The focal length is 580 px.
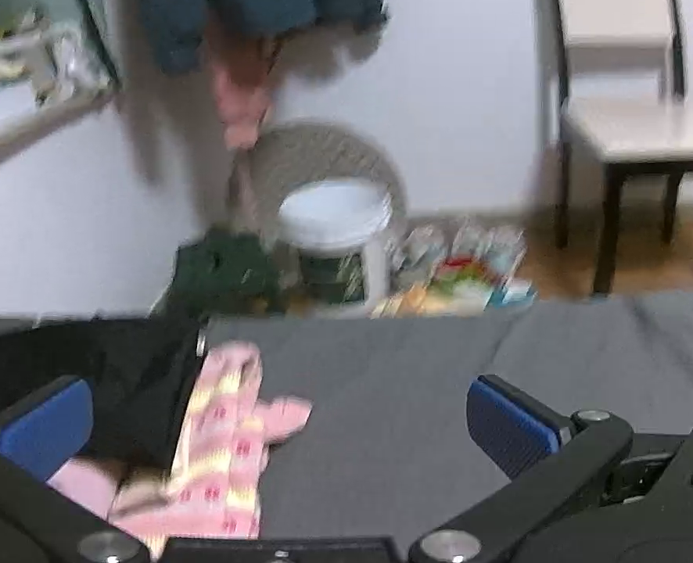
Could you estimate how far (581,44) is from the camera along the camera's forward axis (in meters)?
1.213

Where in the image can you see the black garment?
[82, 366]

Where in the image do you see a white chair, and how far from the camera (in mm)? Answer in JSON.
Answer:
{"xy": [615, 8], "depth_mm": 1112}

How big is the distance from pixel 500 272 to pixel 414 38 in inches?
22.52

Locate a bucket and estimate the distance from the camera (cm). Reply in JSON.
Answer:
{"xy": [332, 234], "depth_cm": 110.3}

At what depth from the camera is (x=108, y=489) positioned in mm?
241

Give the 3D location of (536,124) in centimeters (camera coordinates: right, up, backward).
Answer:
(47.5, 37.5, -134.6)

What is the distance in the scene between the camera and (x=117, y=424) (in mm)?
239

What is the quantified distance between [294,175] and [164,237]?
0.349 m

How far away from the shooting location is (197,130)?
4.547 feet

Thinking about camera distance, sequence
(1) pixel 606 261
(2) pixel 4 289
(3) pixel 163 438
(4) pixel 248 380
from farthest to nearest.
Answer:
(1) pixel 606 261, (2) pixel 4 289, (4) pixel 248 380, (3) pixel 163 438

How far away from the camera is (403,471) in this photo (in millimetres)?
309

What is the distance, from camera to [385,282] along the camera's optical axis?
1.208 metres

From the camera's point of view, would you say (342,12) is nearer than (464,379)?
No

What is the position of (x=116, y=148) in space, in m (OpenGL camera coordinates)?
(-0.449, 0.260, -1.065)

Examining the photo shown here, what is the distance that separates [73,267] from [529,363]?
787 millimetres

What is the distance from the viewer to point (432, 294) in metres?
1.166

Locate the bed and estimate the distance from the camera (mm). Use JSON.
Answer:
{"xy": [661, 366], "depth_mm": 348}

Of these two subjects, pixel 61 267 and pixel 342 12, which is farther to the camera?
pixel 342 12

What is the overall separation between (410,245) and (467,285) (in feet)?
0.617

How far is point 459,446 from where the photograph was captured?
12.58 inches
